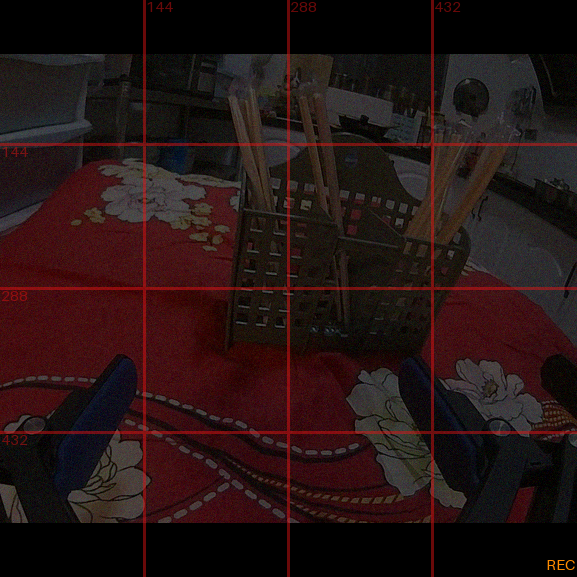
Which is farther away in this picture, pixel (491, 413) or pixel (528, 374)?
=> pixel (528, 374)
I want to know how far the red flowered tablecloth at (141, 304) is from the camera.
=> 9.8 in
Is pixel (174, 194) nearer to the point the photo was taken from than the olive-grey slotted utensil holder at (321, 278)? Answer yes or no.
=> no
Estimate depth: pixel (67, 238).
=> 12.2 in
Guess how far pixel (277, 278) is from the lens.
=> 8.6 in
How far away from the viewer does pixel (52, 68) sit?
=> 14.7 in
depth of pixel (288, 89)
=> 70.7 in
